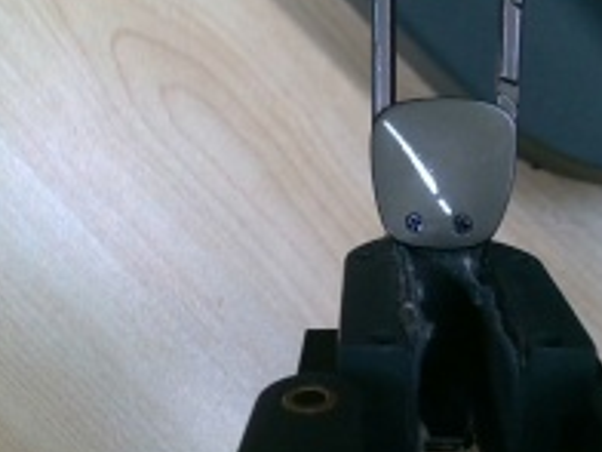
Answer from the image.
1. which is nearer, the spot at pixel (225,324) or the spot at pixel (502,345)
the spot at pixel (502,345)
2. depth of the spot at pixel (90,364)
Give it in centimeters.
20.9 cm
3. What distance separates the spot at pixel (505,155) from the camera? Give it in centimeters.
7.5 cm
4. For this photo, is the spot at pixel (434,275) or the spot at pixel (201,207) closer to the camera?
the spot at pixel (434,275)
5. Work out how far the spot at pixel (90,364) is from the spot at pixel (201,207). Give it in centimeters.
5.8 cm
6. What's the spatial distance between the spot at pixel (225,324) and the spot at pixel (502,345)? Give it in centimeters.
13.7 cm
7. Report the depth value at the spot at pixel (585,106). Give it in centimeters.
18.9 cm
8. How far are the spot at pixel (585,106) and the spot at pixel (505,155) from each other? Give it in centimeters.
13.2 cm
